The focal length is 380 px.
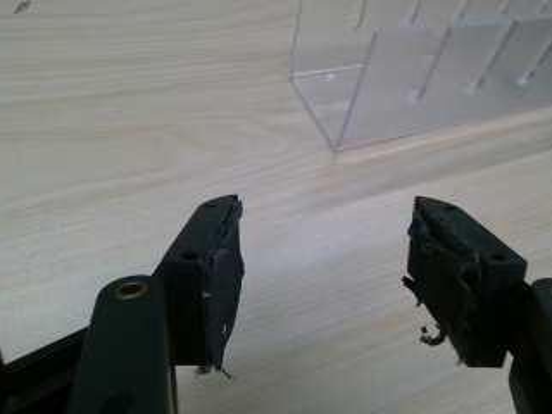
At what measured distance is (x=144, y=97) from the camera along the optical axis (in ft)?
0.685

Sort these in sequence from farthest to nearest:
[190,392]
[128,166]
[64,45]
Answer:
[64,45], [128,166], [190,392]

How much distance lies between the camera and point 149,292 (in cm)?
6.9

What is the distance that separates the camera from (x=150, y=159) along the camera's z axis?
184 millimetres

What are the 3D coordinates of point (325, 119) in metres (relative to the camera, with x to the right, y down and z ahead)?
(0.028, -0.049, 0.212)

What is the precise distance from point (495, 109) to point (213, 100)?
16.7cm

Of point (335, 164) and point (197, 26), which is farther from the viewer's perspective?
point (197, 26)

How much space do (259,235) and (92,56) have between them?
15.4 centimetres

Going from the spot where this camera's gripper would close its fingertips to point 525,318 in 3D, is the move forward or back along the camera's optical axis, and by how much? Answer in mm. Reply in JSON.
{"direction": "back", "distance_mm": 45}

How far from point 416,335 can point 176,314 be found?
4.29 inches

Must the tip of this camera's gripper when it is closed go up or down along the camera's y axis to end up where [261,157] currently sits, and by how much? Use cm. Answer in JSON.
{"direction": "up", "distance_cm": 3.3}

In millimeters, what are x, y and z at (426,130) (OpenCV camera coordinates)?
(87, -44, 212)

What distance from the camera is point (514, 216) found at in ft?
0.616

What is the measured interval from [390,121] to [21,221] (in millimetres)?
174

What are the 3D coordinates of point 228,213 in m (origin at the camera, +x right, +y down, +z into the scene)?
(-0.012, 0.002, 0.093)

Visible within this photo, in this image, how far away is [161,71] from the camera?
0.729 ft

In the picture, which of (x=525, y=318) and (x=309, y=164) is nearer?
(x=525, y=318)

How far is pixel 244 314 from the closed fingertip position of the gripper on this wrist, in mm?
55

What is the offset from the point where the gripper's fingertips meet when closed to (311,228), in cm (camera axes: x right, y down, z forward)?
(0.1, 0.2, 5.8)

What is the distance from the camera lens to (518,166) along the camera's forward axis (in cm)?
20.9

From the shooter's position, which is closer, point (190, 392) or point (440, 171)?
point (190, 392)

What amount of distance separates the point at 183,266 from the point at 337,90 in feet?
0.606

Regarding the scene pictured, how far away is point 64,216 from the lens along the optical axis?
16.3cm

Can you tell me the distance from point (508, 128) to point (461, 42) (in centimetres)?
9.9

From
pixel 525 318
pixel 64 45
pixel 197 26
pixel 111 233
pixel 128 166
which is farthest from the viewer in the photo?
pixel 197 26

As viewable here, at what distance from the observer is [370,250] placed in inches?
6.57

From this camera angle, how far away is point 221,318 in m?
0.081
